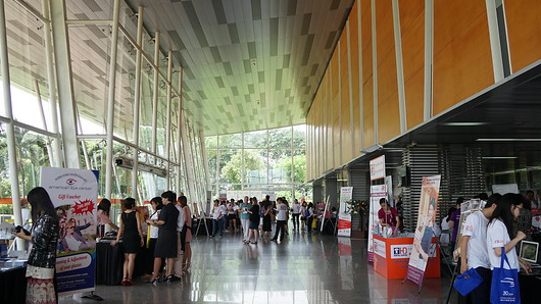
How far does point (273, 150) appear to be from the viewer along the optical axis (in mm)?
31672

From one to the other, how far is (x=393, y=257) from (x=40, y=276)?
17.3ft

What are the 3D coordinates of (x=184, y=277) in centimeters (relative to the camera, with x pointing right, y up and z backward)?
(-149, -218, -789)

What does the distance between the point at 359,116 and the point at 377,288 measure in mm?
5679

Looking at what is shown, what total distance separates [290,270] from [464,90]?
4678 mm

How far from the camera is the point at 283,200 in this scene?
16236 mm

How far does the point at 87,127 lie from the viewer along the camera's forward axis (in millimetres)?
9467

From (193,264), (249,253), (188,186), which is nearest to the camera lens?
(193,264)

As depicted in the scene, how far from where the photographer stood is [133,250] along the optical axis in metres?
7.28

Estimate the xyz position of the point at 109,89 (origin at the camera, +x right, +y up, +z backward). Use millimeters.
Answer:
(-3301, 1291, -9352)

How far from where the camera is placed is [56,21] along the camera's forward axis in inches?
324

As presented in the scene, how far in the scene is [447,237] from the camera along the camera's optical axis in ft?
27.3

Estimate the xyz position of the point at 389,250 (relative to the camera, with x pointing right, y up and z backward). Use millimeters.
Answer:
(1981, -1639, -7568)

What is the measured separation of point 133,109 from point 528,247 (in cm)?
915

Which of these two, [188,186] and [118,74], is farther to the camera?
[188,186]

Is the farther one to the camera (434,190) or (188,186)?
(188,186)

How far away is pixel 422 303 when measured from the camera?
5747 mm

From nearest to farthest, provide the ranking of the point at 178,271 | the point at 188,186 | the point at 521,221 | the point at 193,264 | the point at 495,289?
the point at 495,289, the point at 521,221, the point at 178,271, the point at 193,264, the point at 188,186

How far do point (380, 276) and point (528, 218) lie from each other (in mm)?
2523

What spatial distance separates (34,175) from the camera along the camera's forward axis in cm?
718

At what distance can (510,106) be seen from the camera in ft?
18.8

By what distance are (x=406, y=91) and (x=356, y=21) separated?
5.04 metres

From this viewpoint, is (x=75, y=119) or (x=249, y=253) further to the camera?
(x=249, y=253)
